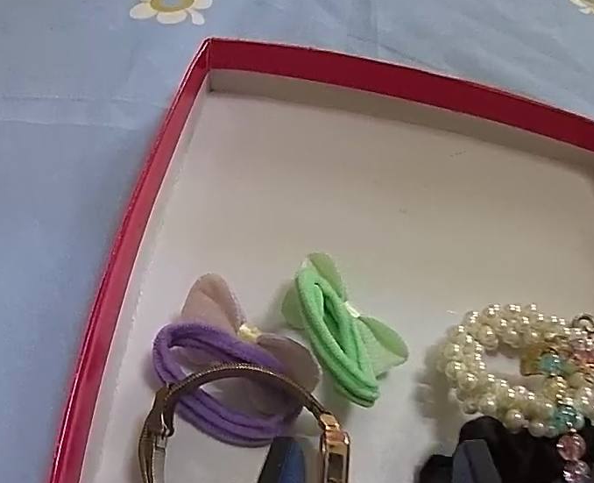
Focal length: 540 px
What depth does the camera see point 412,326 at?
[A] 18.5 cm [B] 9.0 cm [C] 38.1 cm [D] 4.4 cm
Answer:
A
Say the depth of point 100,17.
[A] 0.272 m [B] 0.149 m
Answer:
A
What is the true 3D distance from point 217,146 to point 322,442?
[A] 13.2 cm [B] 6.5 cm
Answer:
A
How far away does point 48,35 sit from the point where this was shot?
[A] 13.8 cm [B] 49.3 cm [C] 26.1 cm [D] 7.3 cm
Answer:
C
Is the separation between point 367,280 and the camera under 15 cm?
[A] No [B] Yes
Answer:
A
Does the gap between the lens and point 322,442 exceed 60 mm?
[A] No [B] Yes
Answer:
B
